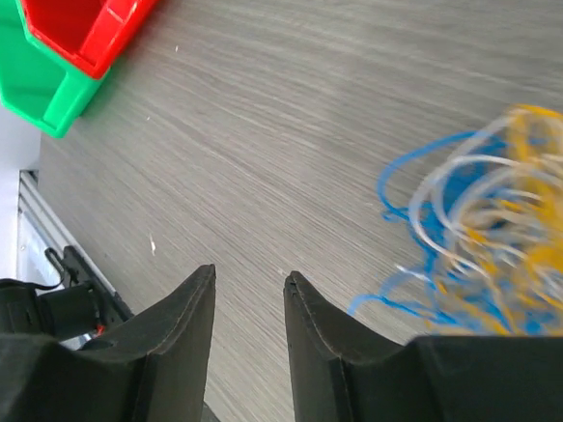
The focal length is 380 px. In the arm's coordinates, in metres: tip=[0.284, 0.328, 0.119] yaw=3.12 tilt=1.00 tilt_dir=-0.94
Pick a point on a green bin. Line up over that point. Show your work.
Green bin: at (42, 88)
Spot straight below the gripper: (371, 243)
Gap right in the image ~ -0.396 m
Gap up in the image ~ 0.141 m
Image right, in the arm's axes = (cos(yaw), sin(yaw)) = (cos(3.12), sin(3.12)) = (-1.000, 0.022)
Image up, in the arm's axes = (-sin(yaw), cos(yaw)) = (-0.022, -1.000)
Move = gap right * image right + gap up * image up = -0.396 * (-1.000, 0.022) + 0.141 * (-0.022, -1.000) = (0.393, -0.150) m
Goal = tip + move = (0.284, 0.328) + (0.393, -0.150) = (0.677, 0.178) m
Distance to move = sqrt(0.393**2 + (-0.150)**2) = 0.421 m
Lined up before moving (within 0.02 m)? 0.421 >= 0.02, so no
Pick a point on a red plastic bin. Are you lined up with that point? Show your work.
Red plastic bin: at (81, 44)
Spot straight below the gripper: (371, 243)
Gap right in the image ~ -0.264 m
Gap up in the image ~ 0.158 m
Image right, in the arm's axes = (cos(yaw), sin(yaw)) = (cos(3.12), sin(3.12)) = (-1.000, 0.022)
Image up, in the arm's axes = (-sin(yaw), cos(yaw)) = (-0.022, -1.000)
Move = gap right * image right + gap up * image up = -0.264 * (-1.000, 0.022) + 0.158 * (-0.022, -1.000) = (0.261, -0.164) m
Goal = tip + move = (0.284, 0.328) + (0.261, -0.164) = (0.545, 0.164) m
Distance to move = sqrt(0.261**2 + (-0.164)**2) = 0.308 m
Lined up (within 0.02 m)? 0.308 >= 0.02, so no
